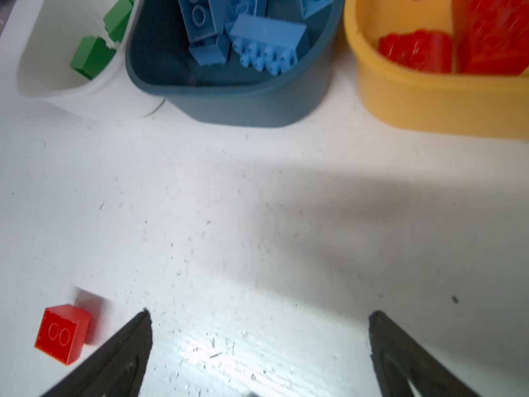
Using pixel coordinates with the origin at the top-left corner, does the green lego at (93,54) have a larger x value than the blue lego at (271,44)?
no
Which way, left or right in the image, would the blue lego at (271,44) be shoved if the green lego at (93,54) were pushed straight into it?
right
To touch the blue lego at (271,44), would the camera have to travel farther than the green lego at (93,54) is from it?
no
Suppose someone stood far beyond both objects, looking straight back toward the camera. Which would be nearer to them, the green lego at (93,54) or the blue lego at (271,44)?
the green lego
